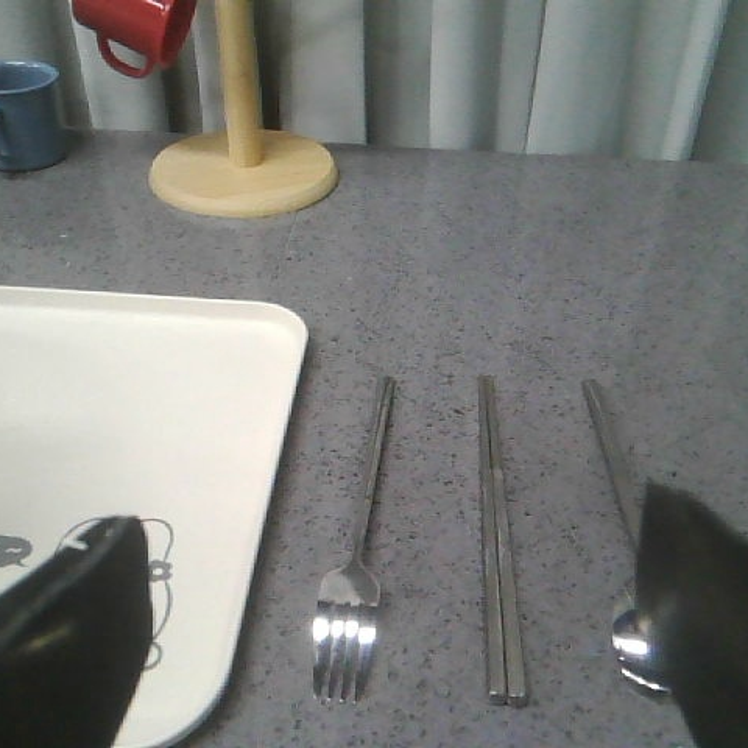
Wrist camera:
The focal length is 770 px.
Along the gripper's pointing direction, the tray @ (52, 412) lies ahead of the fingertips by 25.9 cm.
In the pointing direction, the distance still to close between the jaws and the fork @ (349, 588) is 16.1 cm.
The vertical component of the fork @ (349, 588)'s offset from the gripper axis, in the wrist image, is 12.7 cm down.
The fork @ (349, 588) is positioned to the gripper's left.
The lateral offset of the tray from the gripper fingertips is 17.5 cm to the left.
